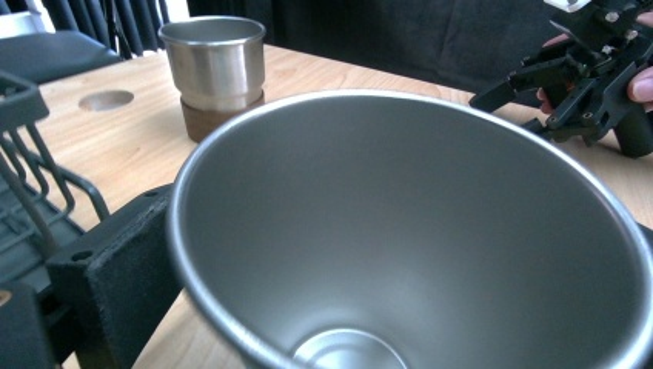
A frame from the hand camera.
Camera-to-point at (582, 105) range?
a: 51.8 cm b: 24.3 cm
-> b
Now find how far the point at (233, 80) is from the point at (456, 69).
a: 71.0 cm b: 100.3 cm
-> b
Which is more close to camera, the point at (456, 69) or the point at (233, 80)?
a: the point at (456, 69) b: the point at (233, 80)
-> b
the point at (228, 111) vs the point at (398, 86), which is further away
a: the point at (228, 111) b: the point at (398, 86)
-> b
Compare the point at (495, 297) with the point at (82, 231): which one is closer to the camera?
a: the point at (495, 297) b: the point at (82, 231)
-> a
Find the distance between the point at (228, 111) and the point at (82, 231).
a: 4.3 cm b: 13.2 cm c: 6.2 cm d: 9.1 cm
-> b
